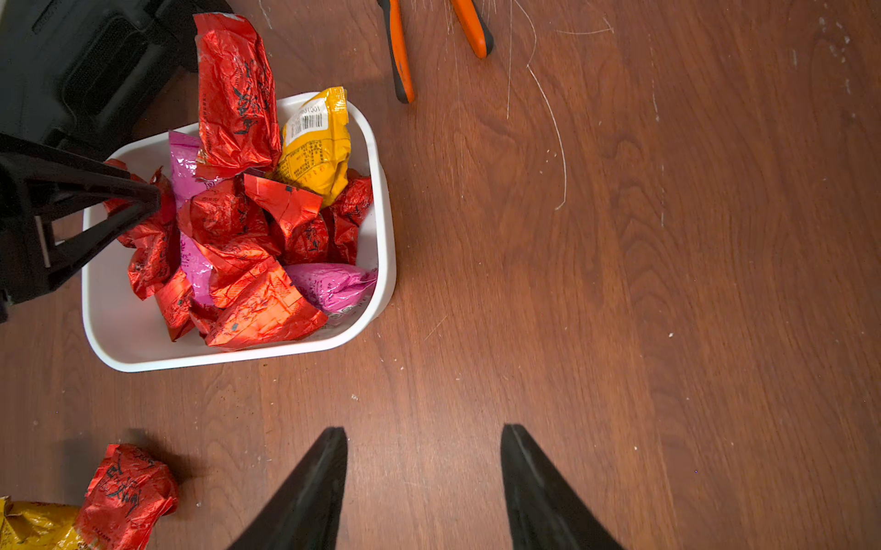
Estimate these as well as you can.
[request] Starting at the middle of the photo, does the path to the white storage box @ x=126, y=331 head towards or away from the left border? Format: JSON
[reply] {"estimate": "towards"}
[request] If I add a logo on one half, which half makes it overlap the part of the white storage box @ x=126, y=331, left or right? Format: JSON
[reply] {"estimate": "left"}
